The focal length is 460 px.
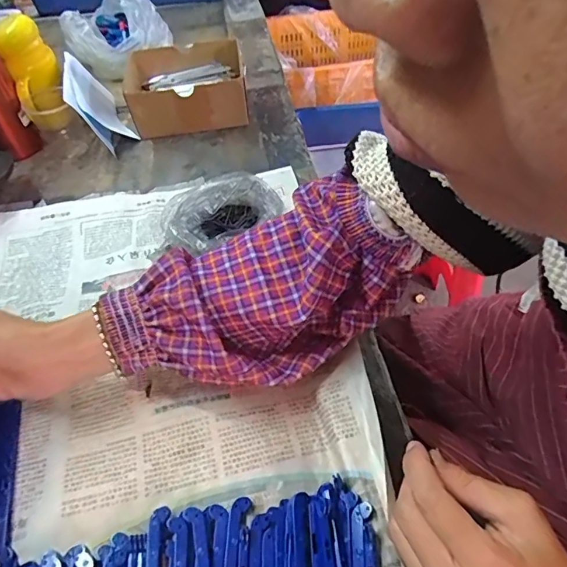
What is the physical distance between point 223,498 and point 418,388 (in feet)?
0.983

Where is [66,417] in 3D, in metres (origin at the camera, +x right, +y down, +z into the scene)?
(-0.173, 0.107, 0.366)

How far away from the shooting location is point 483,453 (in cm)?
40.0

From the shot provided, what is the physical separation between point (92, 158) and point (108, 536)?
0.475 metres

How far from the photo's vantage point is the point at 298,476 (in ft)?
1.080

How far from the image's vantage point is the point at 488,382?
0.425 m

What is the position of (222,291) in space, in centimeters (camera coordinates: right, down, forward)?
(-4.5, 0.6, 33.9)

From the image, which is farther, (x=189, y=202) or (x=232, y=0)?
(x=232, y=0)

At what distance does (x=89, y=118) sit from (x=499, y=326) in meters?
0.541

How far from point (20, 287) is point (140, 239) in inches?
5.04

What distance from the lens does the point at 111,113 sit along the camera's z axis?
2.165 ft

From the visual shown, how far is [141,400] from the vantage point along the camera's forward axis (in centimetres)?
36.6

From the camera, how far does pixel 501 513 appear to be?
0.819 feet

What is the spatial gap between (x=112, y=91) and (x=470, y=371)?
0.639 metres

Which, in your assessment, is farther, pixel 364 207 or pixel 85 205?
pixel 85 205

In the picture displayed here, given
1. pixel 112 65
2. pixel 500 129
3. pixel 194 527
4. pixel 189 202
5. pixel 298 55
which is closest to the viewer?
pixel 500 129

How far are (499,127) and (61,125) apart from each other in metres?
0.657

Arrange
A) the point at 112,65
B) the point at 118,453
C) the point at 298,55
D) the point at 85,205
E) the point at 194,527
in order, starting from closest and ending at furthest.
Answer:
1. the point at 194,527
2. the point at 118,453
3. the point at 85,205
4. the point at 112,65
5. the point at 298,55

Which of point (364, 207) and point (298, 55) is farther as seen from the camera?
point (298, 55)

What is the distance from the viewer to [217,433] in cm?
34.8

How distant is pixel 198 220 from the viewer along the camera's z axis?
18.34 inches

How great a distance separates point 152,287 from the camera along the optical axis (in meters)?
0.346

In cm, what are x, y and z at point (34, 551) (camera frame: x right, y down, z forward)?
(-16.6, 17.9, 30.5)
